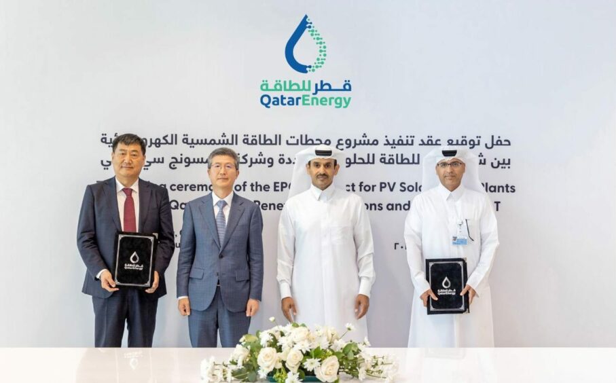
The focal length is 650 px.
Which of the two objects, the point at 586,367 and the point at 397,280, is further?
the point at 397,280

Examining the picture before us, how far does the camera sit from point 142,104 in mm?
5184

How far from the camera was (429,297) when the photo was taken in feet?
14.9

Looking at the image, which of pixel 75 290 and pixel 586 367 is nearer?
pixel 586 367

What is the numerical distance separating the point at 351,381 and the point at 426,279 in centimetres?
249

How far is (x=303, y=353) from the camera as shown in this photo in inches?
83.9

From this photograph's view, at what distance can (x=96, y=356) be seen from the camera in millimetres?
2535

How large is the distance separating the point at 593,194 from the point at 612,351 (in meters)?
2.78

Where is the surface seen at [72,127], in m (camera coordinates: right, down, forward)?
(-1.87, -0.51, 5.16)

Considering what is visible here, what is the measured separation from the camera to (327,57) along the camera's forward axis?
519cm

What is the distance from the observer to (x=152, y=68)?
5.19 m

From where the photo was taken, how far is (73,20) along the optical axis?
5172 mm

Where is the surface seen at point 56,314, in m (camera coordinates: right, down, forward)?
(-2.01, 0.98, 5.18)

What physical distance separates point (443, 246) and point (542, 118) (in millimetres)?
1421

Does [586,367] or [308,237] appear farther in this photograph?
[308,237]

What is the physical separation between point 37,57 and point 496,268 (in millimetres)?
4023

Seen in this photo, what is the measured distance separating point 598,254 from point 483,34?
1973mm

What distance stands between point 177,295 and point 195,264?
0.25 m

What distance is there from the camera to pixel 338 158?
4758mm

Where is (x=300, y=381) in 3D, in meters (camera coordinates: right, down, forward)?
(-0.02, 0.62, 2.11)

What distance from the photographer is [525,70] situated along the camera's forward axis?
520 centimetres
